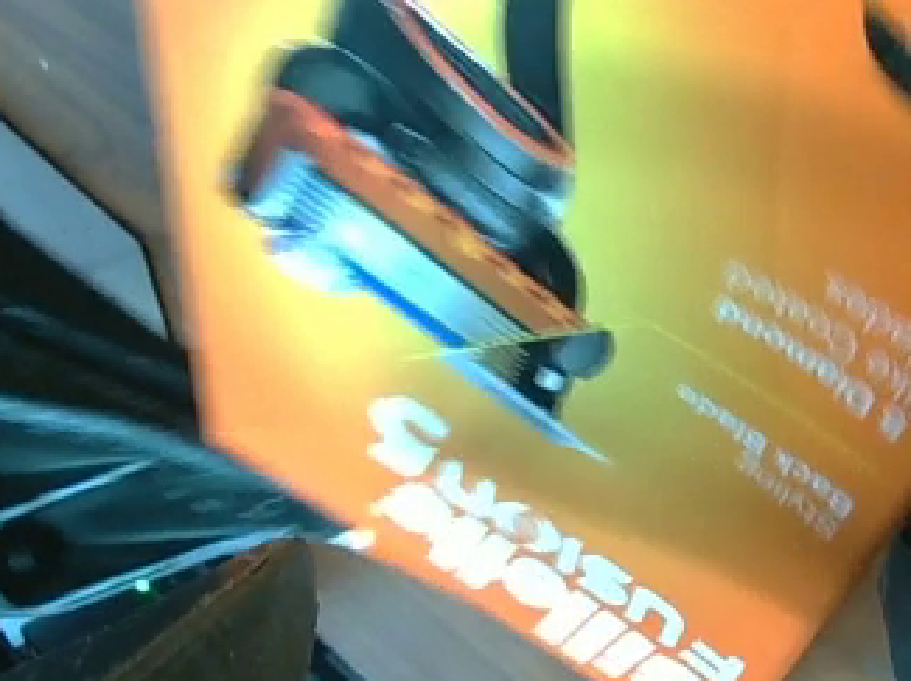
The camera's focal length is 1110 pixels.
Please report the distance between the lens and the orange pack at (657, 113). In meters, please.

Approximately 0.105 m

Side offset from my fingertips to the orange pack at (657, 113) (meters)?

Right by 0.006 m

